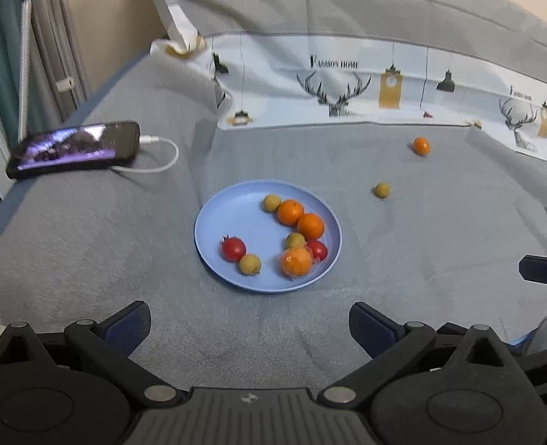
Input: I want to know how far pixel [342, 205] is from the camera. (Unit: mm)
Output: 486 mm.
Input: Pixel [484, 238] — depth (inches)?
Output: 17.4 in.
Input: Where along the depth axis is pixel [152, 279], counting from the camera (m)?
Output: 0.280 m.
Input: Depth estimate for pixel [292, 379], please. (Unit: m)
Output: 0.294 m.
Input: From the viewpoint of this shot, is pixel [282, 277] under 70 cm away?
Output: Yes.
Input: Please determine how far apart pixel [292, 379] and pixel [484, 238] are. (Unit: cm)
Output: 40.4 cm.
